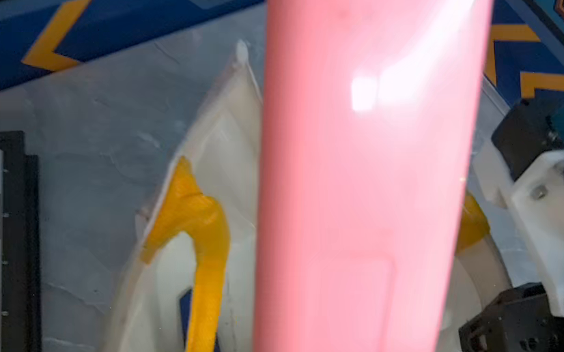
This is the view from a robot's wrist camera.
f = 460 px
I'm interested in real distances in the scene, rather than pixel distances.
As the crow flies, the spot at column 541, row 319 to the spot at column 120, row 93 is 420 mm.
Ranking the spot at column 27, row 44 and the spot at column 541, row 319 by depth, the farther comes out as the spot at column 27, row 44.
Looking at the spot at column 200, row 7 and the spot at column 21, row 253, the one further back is the spot at column 200, row 7.
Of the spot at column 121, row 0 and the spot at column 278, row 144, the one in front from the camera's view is the spot at column 278, row 144.
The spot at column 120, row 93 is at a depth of 478 mm.
